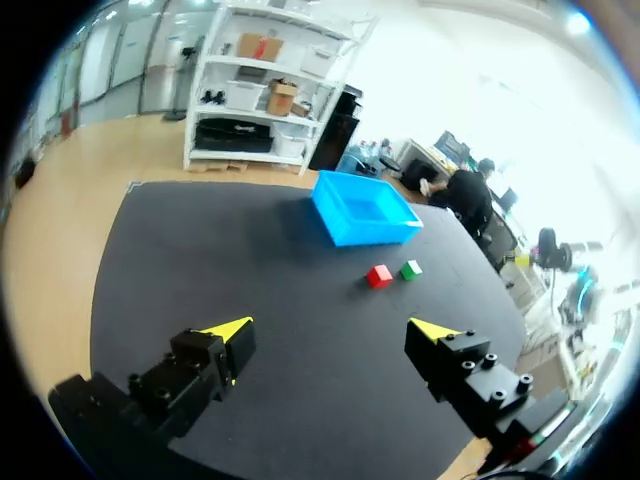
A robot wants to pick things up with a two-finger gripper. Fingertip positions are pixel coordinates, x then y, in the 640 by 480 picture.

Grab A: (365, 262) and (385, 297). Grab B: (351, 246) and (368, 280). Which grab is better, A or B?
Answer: A

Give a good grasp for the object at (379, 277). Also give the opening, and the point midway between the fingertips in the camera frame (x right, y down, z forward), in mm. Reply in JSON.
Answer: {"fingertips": [[365, 267], [389, 290]], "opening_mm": 62, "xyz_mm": [88, 64, 379]}

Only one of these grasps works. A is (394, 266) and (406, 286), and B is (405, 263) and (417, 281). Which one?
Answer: B

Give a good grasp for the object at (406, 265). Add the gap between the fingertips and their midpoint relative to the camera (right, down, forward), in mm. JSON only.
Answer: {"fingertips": [[401, 261], [417, 284]], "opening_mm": 63, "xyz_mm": [172, 60, 430]}

